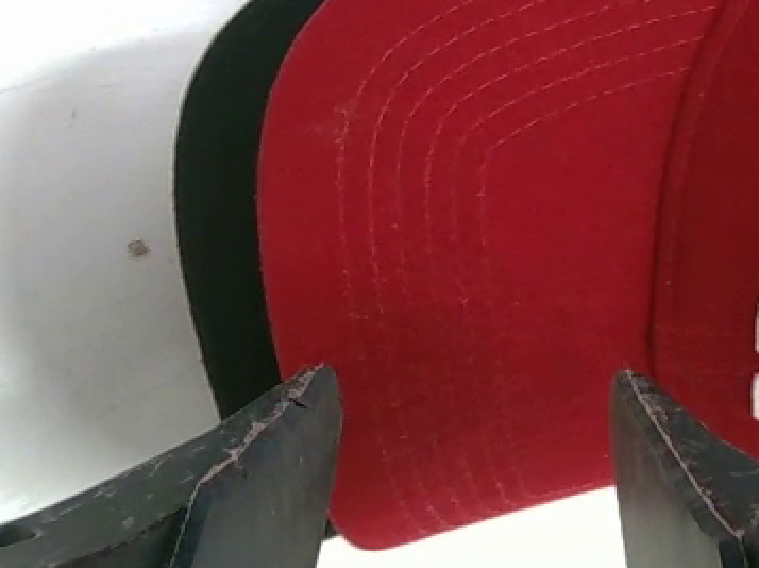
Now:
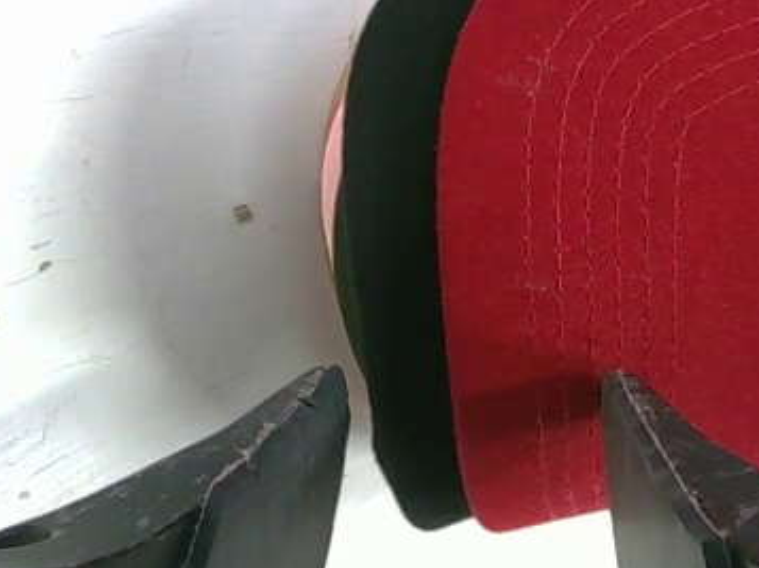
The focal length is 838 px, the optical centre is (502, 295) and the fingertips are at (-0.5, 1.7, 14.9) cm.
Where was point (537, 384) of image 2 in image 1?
[371, 405]
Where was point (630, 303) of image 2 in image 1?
[450, 323]
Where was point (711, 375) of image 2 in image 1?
[539, 384]
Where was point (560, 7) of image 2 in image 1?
[362, 59]
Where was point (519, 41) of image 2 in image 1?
[326, 92]
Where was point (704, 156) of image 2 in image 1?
[506, 184]
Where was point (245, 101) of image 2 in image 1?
[138, 146]
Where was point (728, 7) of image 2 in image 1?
[517, 48]
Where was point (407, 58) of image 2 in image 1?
[230, 106]
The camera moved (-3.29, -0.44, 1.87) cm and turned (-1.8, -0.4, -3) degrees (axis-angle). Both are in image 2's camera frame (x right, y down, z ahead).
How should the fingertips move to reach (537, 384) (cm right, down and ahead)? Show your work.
Same point in image 1: (371, 405)
Lens distortion: small
Corrected for the turn = (371, 405) rotated by (1.8, 0.4, 3) degrees = (373, 371)
Disparity in x = 373 - 537 = -164 px
Pixels from centre = 373 - 502 = -129 px
Depth = (focal length × move right - pixels from centre × move ahead) / disparity = (838 × (-3.29) - (-129) × 1.87) / (-164) = (-2757.02 - (-241.23)) / (-164) = -2515.79 / (-164) = 15.3 cm
Right of the camera = (x - centre x) × depth / focal length = (537 - 502) × 15.3 / 838 = 0.6 cm
Down from the camera = (y - centre y) × depth / focal length = (384 - 295) × 15.3 / 838 = 1.6 cm
From the fingertips = (right, down, depth) - fingertips = (0.6, 1.6, 15.3) - (-0.5, 1.7, 14.9) = (1.1, -0.1, 0.4) cm
Between the fingers? yes
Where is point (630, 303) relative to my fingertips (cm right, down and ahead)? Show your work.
Same point in image 1: (450, 323)
Lens distortion: small
Corrected for the turn = (450, 323) rotated by (1.8, 0.4, 3) degrees = (455, 294)
Disparity in x = 455 - 630 = -175 px
Pixels from centre = 455 - 502 = -47 px
Depth = (focal length × move right - pixels from centre × move ahead) / disparity = (838 × (-3.29) - (-47) × 1.87) / (-175) = (-2757.02 - (-87.89)) / (-175) = -2669.13 / (-175) = 15.3 cm
Right of the camera = (x - centre x) × depth / focal length = (630 - 502) × 15.3 / 838 = 2.3 cm
Down from the camera = (y - centre y) × depth / focal length = (303 - 295) × 15.3 / 838 = 0.1 cm
From the fingertips = (right, down, depth) - fingertips = (2.3, 0.1, 15.3) - (-0.5, 1.7, 14.9) = (2.8, -1.6, 0.4) cm
Between the fingers? maybe
